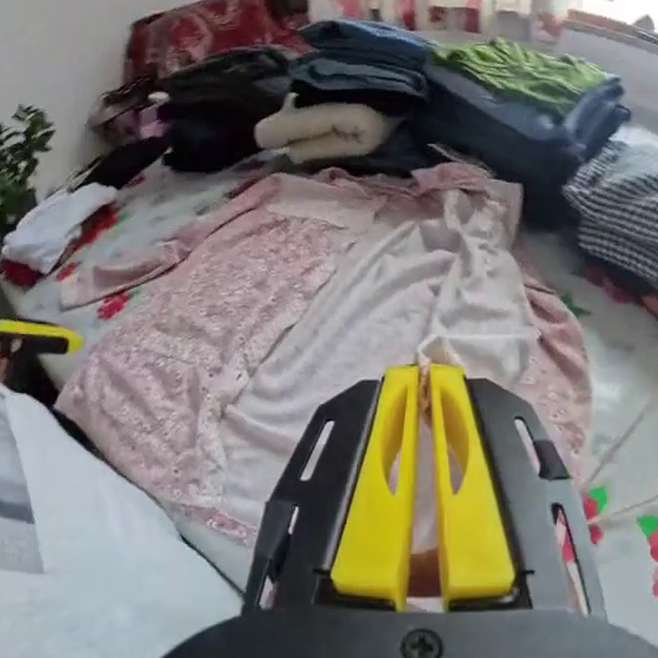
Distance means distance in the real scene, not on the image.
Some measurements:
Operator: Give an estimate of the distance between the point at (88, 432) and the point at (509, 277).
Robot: 0.634 meters
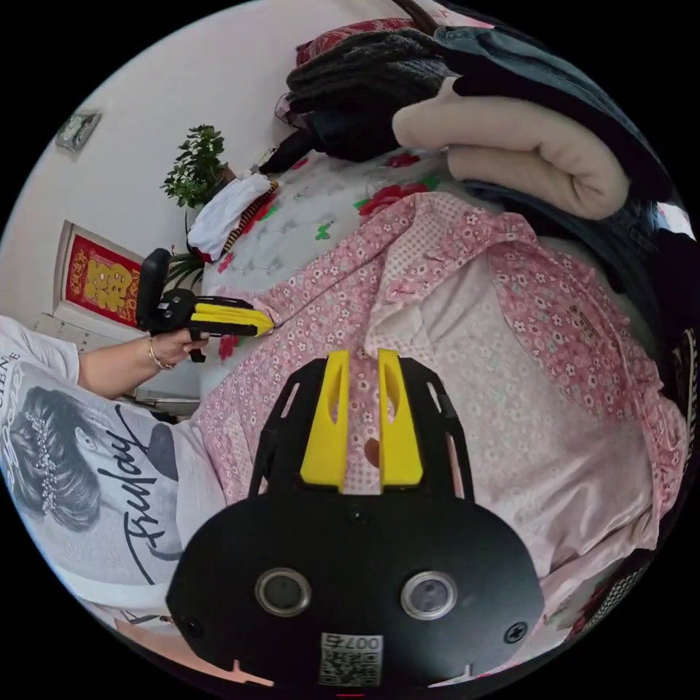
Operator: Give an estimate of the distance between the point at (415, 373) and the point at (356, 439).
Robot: 0.145 meters
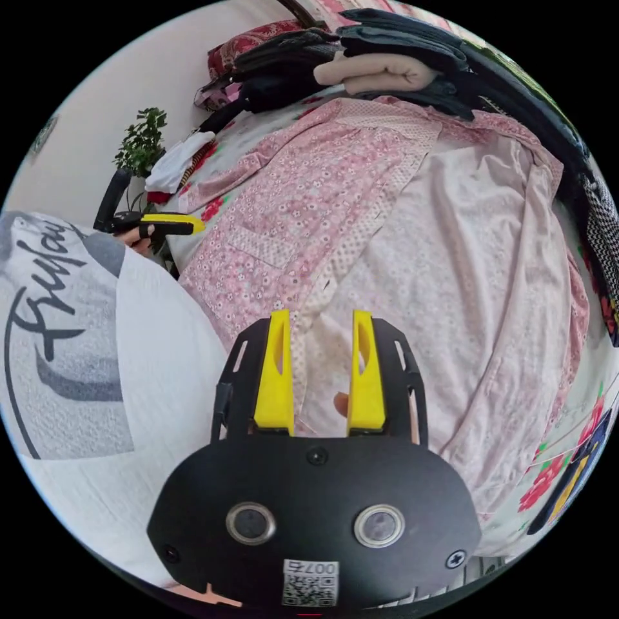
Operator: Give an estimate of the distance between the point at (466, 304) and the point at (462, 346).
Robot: 0.043 meters
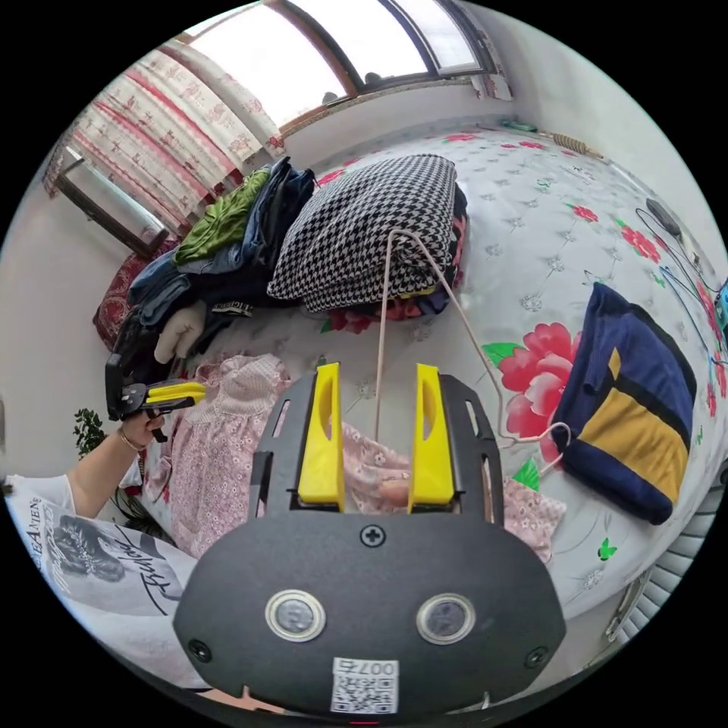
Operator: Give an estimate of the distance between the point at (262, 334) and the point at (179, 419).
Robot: 0.425 meters
